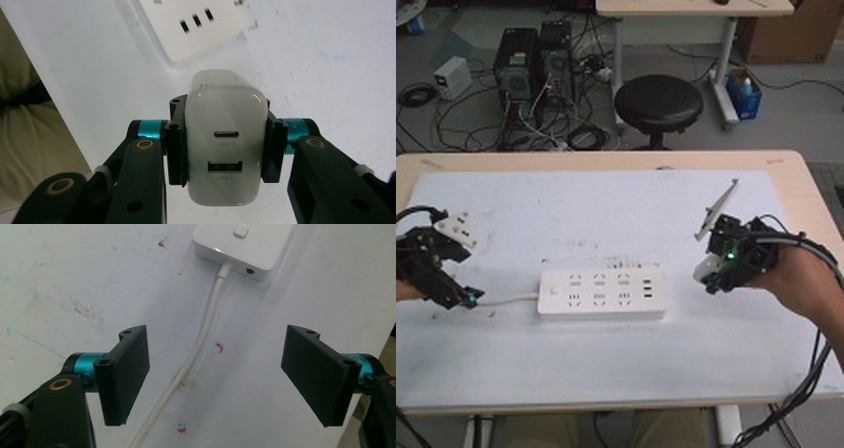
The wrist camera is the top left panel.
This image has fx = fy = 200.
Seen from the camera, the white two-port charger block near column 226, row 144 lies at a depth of 0.08m.
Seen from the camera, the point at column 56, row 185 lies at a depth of 0.06m.
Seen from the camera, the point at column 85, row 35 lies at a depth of 0.22m.
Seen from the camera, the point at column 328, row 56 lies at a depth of 0.25m.
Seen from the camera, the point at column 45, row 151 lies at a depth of 0.33m.
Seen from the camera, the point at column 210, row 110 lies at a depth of 0.08m.
